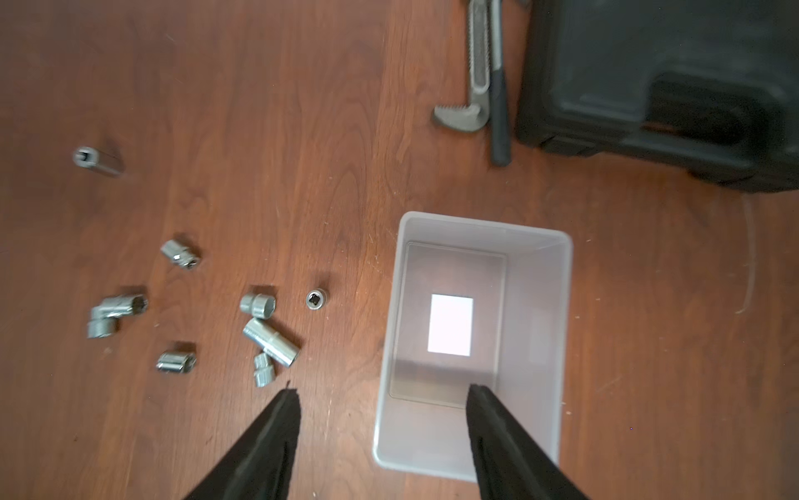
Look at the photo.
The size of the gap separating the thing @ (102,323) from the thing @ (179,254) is 1.7 inches.
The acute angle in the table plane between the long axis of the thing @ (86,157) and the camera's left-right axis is 11 degrees.
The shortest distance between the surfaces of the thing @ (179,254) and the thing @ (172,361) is 2.7 inches.
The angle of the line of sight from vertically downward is 6 degrees.
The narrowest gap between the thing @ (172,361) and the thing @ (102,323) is 1.7 inches.
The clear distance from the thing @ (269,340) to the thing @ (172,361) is 2.2 inches.
